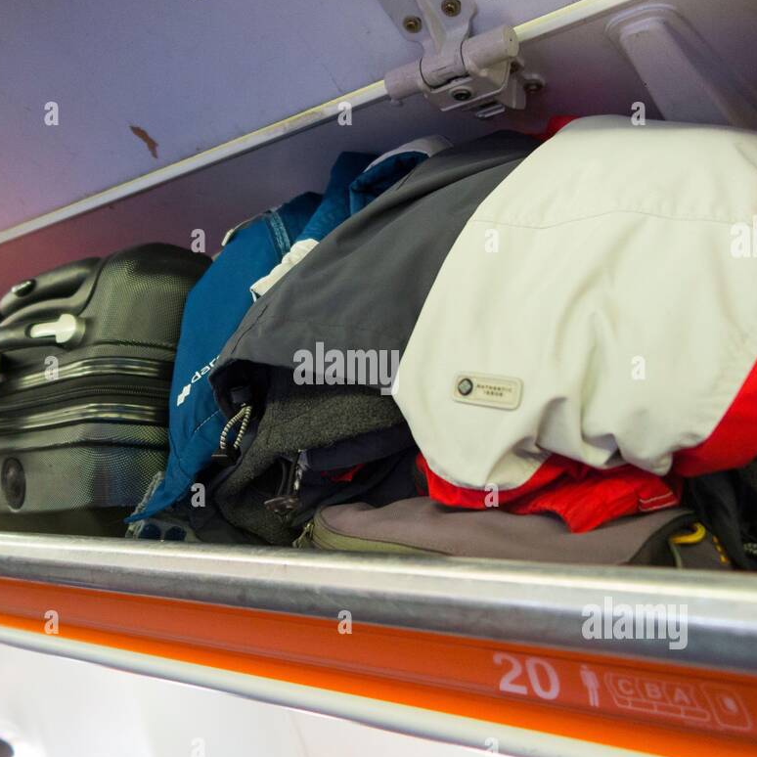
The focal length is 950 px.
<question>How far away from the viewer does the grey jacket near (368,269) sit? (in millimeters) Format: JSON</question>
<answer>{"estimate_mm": 830}</answer>
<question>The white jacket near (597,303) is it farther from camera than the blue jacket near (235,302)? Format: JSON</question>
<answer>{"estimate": false}</answer>
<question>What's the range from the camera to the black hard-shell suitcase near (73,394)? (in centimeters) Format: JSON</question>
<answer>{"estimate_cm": 112.3}</answer>
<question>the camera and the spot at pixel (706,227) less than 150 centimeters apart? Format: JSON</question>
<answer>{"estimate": true}</answer>
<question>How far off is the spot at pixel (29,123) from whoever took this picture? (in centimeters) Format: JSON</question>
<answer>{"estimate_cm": 123.3}</answer>
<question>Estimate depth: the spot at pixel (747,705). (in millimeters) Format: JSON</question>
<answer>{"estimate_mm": 639}</answer>
